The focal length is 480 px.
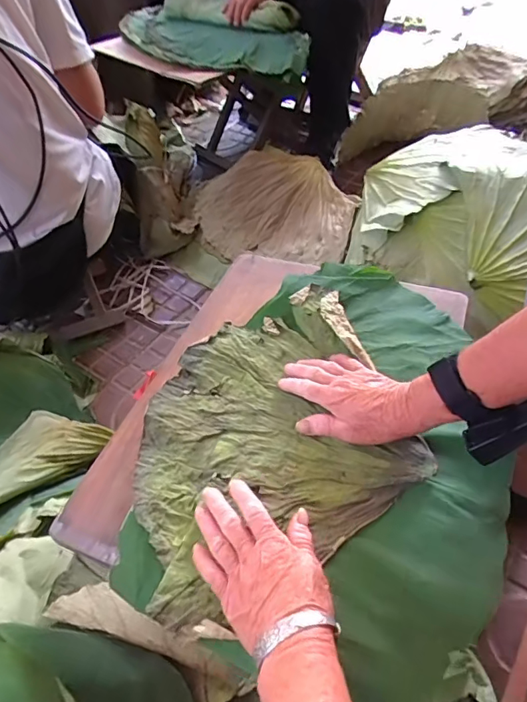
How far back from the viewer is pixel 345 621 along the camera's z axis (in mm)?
387

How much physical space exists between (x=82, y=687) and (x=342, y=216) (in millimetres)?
958

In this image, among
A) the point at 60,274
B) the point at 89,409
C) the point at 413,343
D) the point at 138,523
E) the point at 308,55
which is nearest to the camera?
the point at 138,523

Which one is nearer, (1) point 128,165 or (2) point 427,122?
(1) point 128,165

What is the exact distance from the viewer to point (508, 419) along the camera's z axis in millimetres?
418

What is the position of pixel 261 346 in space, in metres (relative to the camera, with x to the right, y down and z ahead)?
(-0.003, -0.005, 0.585)

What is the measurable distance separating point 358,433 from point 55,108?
1.973 feet

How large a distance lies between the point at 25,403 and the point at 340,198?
0.771m

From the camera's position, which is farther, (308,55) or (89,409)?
(308,55)

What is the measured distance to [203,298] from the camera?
1.071 m

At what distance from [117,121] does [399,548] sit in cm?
132.4

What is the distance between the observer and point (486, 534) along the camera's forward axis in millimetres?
441

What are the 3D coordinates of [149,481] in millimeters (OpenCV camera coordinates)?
(-110, 126, 467)

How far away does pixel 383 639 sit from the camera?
37.6 centimetres

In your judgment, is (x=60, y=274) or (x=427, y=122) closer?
(x=60, y=274)

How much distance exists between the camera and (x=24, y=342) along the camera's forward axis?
0.850m

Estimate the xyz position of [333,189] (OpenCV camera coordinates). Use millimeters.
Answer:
(160, -370, 1106)

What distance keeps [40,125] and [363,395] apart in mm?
535

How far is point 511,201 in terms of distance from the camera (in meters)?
0.852

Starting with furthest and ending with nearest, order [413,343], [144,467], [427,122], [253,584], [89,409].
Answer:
[427,122] → [89,409] → [413,343] → [144,467] → [253,584]

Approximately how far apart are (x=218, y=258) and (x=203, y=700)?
84.0cm

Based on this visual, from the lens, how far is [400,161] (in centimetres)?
101.6

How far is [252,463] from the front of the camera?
48.4cm
